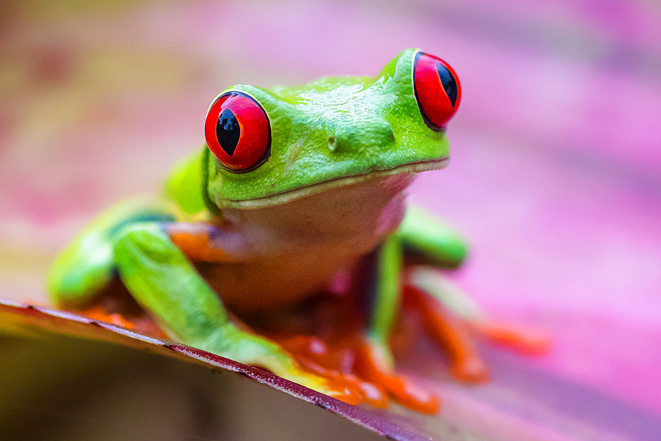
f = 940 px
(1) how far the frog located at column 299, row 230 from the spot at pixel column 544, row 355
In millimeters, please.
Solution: about 40 mm
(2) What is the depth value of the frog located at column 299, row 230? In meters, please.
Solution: about 0.082 m
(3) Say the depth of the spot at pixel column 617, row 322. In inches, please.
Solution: about 4.4 in
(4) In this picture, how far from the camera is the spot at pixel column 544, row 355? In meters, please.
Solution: about 0.108 m
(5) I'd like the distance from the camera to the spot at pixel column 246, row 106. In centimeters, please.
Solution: about 7.6 cm
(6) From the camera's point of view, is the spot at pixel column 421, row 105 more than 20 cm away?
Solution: no
